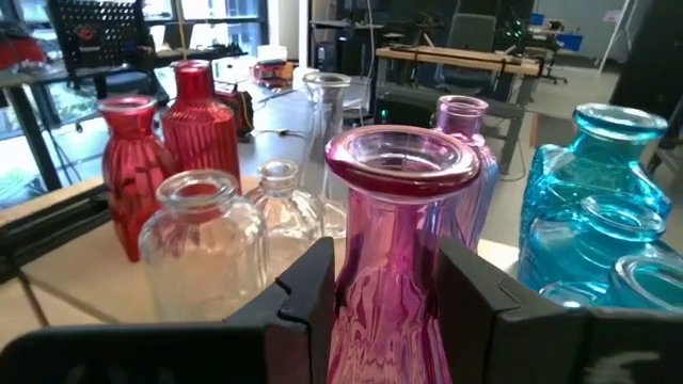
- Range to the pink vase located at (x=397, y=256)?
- 8 centimetres
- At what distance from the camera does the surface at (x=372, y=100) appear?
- 325 centimetres
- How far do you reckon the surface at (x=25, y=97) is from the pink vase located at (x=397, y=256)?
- 255 centimetres
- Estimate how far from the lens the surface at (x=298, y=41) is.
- 511 centimetres
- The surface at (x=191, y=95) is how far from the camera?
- 28 centimetres
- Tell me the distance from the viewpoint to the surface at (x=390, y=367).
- 9 centimetres
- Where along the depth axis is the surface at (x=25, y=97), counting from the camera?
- 185 centimetres
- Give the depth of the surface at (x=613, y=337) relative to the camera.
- 4 centimetres
